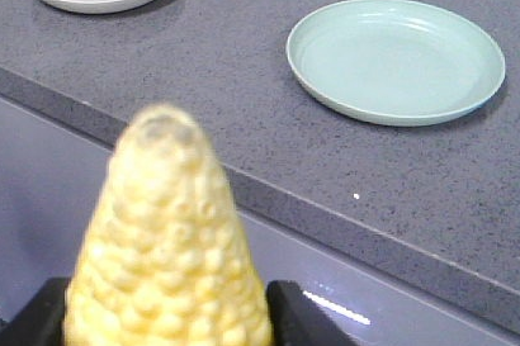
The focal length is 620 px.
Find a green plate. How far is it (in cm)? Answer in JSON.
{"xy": [384, 61], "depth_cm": 62.7}
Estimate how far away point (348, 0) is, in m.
0.668
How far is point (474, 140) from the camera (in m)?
0.547
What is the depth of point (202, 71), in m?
0.640
